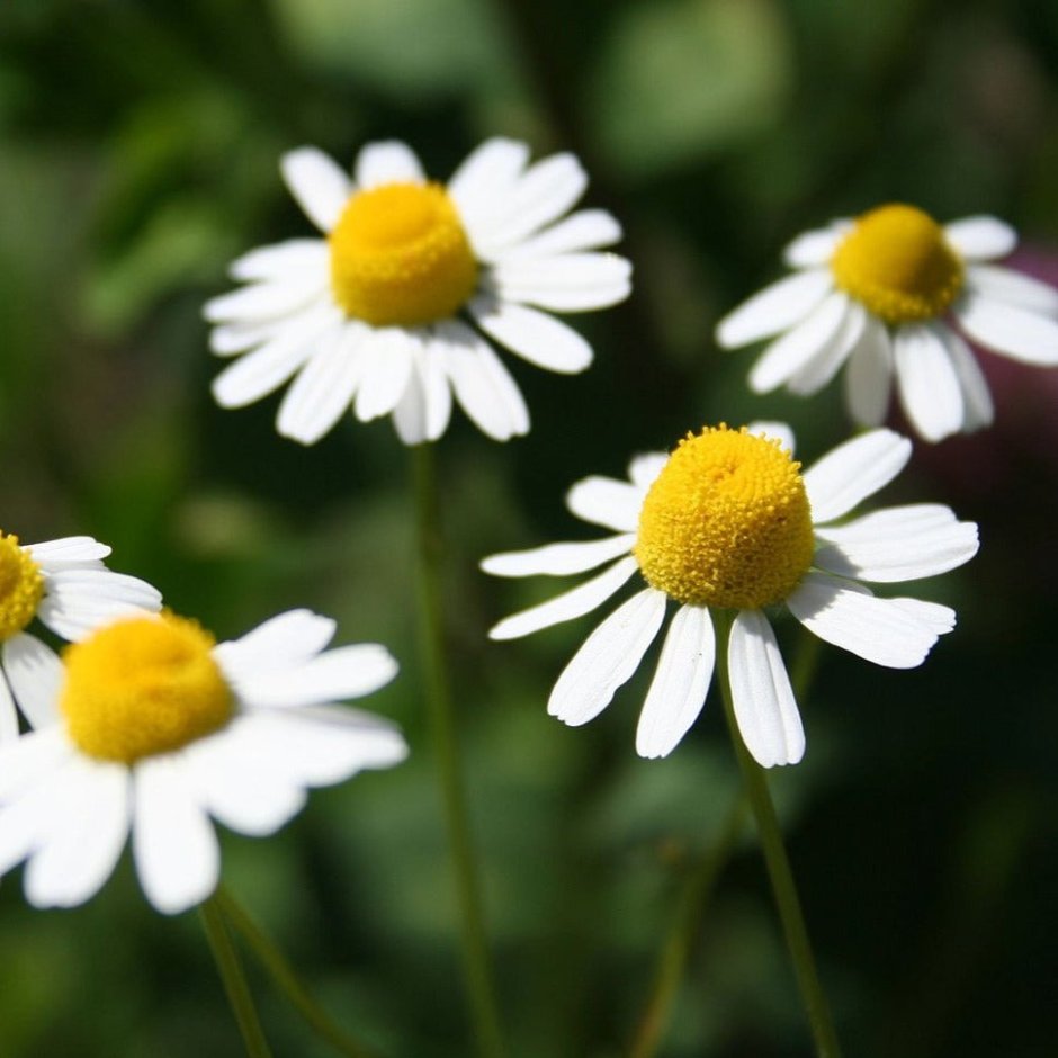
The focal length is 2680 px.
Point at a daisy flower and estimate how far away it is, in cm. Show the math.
Location: (745, 571)
Edges: (495, 638), (971, 523)
Size in pixels = sqrt((971 - 495)**2 + (638 - 523)**2) = 490 px
Real size ~ 2.3 cm
Depth = focal length * real size / size in pixels = 2680 * 2.3 / 490 = 12.6 cm
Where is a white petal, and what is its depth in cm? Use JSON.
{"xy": [294, 753], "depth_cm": 11.1}
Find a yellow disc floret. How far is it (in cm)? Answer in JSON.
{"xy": [726, 522], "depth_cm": 12.1}
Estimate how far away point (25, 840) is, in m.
0.111
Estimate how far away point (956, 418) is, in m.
0.140
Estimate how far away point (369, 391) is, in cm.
14.1
